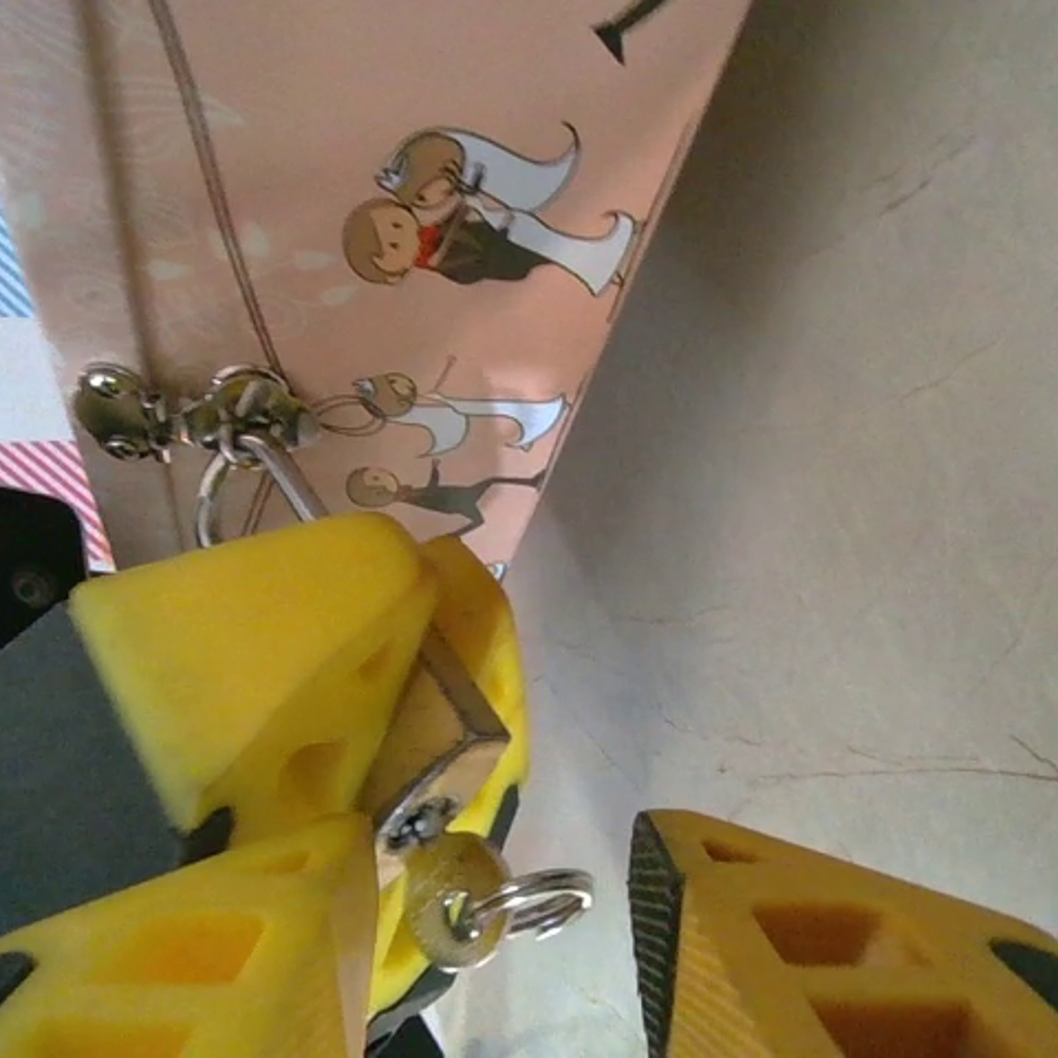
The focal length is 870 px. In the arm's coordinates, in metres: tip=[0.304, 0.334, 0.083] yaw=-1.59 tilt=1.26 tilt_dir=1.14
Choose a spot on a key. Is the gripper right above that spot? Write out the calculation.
Key: at (463, 909)
Spot straight below the gripper: (993, 778)
Offset right in the image ≈ -0.017 m
Offset up in the image ≈ -0.014 m
Image right, in the arm's axes = (cos(yaw), sin(yaw)) = (cos(-1.59), sin(-1.59)) = (-0.019, -1.000)
Image up, in the arm's axes = (-sin(yaw), cos(yaw)) = (1.000, -0.019)
Move = offset right × image right + offset up × image up = -0.017 × (-0.019, -1.000) + (-0.014) × (1.000, -0.019) = (-0.014, 0.017) m
Target = tip + move = (0.304, 0.334) + (-0.014, 0.017) = (0.290, 0.351) m
Length of the move = √((-0.014)² + 0.017²) = 0.022 m
Lined up (within 0.02 m)? 0.022 ≥ 0.02, so no
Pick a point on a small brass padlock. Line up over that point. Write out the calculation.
Small brass padlock: at (448, 719)
Spot straight below the gripper: (993, 778)
Offset right in the image ≈ -0.009 m
Offset up in the image ≈ 0.013 m
Image right, in the arm's axes = (cos(yaw), sin(yaw)) = (cos(-1.59), sin(-1.59)) = (-0.019, -1.000)
Image up, in the arm's axes = (-sin(yaw), cos(yaw)) = (1.000, -0.019)
Move = offset right × image right + offset up × image up = -0.009 × (-0.019, -1.000) + 0.013 × (1.000, -0.019) = (0.013, 0.009) m
Target = tip + move = (0.304, 0.334) + (0.013, 0.009) = (0.317, 0.343) m
Length of the move = √(0.013² + 0.009²) = 0.016 m
Lined up before the move (within 0.02 m)? 0.016 < 0.02, so yes
